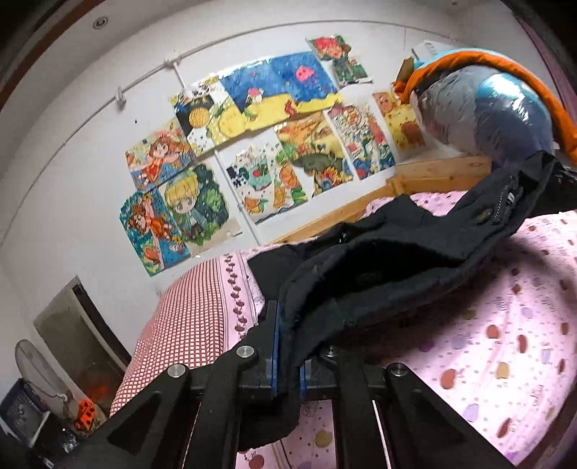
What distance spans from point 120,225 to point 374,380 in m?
1.086

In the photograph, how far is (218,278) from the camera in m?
0.525

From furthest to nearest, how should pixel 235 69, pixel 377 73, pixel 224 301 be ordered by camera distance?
pixel 377 73
pixel 235 69
pixel 224 301

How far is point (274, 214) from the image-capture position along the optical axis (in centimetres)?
94.4

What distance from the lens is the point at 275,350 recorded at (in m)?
0.075

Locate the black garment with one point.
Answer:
[379, 260]

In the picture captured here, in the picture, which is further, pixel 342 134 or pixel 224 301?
pixel 342 134

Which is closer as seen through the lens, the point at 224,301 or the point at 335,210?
the point at 224,301

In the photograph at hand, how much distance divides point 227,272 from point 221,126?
25.37 inches

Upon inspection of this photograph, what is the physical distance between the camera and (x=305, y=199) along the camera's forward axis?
3.134 feet

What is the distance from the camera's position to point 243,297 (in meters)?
0.482

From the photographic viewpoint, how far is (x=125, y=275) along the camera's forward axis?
0.857 meters

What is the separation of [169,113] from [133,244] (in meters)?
0.603

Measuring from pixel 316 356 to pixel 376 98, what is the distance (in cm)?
127.7

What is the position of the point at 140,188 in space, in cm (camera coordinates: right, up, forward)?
(-63.0, 27.6, 79.5)

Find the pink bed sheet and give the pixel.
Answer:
[505, 325]

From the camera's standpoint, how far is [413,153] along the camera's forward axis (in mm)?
1012

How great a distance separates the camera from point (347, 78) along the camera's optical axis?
85.4cm

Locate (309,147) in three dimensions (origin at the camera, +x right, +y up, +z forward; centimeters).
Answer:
(10.7, 45.9, 90.7)
